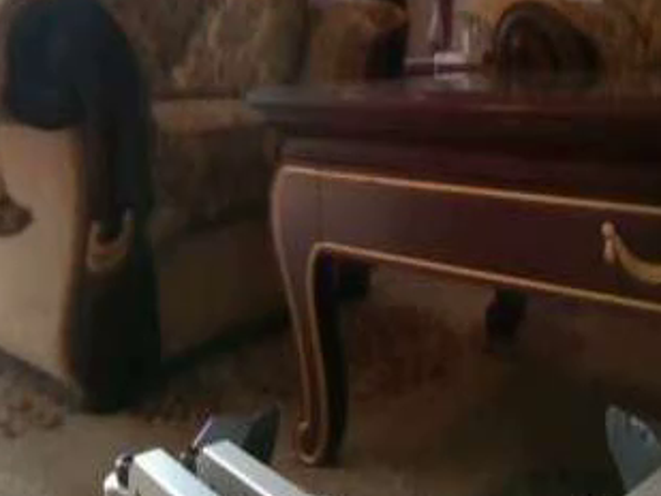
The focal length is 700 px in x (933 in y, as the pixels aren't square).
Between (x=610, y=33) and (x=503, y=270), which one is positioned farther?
(x=610, y=33)

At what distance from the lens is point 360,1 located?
202.7cm

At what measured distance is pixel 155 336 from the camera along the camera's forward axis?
5.202 feet

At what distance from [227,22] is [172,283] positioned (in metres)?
0.726

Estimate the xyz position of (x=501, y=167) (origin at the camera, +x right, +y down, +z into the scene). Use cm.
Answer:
(24.2, -8.5, 96.0)

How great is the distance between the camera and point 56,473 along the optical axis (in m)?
1.313

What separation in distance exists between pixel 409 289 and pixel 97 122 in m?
0.969

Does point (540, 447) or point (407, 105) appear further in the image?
point (540, 447)

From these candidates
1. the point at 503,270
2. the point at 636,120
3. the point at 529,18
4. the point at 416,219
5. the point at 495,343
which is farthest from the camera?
the point at 529,18

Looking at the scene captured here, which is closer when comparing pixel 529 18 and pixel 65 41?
pixel 65 41

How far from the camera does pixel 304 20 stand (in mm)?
2007

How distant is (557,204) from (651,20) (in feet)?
5.864

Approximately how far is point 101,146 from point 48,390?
1.483 feet

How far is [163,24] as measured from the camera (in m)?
2.122

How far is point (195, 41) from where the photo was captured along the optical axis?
7.024 ft

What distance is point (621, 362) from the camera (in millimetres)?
1526

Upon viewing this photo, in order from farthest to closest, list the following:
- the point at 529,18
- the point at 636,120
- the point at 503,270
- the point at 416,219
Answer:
the point at 529,18, the point at 416,219, the point at 503,270, the point at 636,120

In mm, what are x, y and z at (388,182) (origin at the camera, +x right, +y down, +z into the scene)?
(93, -77, 1091)

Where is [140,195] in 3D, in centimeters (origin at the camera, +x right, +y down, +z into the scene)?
(-39.2, -8.5, 151.2)

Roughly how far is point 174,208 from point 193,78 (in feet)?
2.113

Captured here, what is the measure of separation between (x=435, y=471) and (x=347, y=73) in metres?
0.961

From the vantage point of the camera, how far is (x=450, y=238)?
3.378 ft

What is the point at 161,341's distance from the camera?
159.7cm
